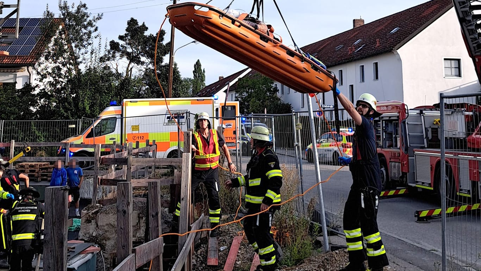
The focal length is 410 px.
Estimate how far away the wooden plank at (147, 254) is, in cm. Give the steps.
Edges: (162, 237), (136, 268)
Physical size: about 36.1 cm
Size in pixels = sqrt((162 - 136)^2 + (268 - 237)^2) = 40 px
Depth = focal length * physical size / size in pixels = 410 * 36.1 / 40 = 370.0 cm
